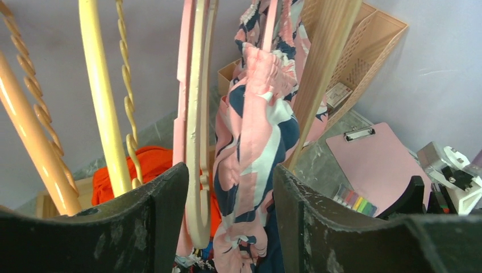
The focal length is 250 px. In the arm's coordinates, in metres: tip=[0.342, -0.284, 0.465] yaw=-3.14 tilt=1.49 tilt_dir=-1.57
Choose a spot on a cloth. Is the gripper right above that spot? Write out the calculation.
Cloth: at (256, 123)
Where the gripper would land: (228, 201)
Offset right in the image ≈ 0.018 m
Offset up in the image ≈ 0.040 m
Image right, in the arm's axes = (cos(yaw), sin(yaw)) = (cos(-3.14), sin(-3.14)) = (-1.000, -0.002)
Image up, in the arm's axes = (-sin(yaw), cos(yaw)) = (0.002, -1.000)
Move = offset right · image right + offset up · image up = 0.018 · (-1.000, -0.002) + 0.040 · (0.002, -1.000) = (-0.018, -0.040) m
Target = tip + move = (0.342, -0.284) + (-0.018, -0.040) = (0.324, -0.324) m
Length of the move = √((-0.018)² + (-0.040)²) = 0.044 m
Lined up (within 0.02 m)? 0.044 ≥ 0.02, so no
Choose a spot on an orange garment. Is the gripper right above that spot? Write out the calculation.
Orange garment: at (154, 156)
Where the gripper would land: (228, 201)
Offset right in the image ≈ -0.167 m
Offset up in the image ≈ 0.202 m
Image right, in the arm's axes = (cos(yaw), sin(yaw)) = (cos(-3.14), sin(-3.14)) = (-1.000, -0.002)
Image up, in the arm's axes = (-sin(yaw), cos(yaw)) = (0.002, -1.000)
Move = offset right · image right + offset up · image up = -0.167 · (-1.000, -0.002) + 0.202 · (0.002, -1.000) = (0.167, -0.202) m
Target = tip + move = (0.342, -0.284) + (0.167, -0.202) = (0.509, -0.486) m
Length of the move = √(0.167² + (-0.202)²) = 0.262 m
Lined up (within 0.02 m)? 0.262 ≥ 0.02, so no
